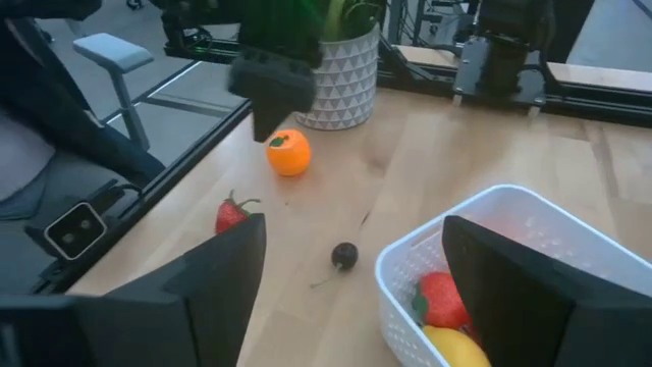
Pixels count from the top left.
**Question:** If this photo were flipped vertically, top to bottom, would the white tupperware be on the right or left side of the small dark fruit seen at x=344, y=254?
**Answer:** Right.

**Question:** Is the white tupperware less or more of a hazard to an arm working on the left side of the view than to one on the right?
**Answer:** Less.

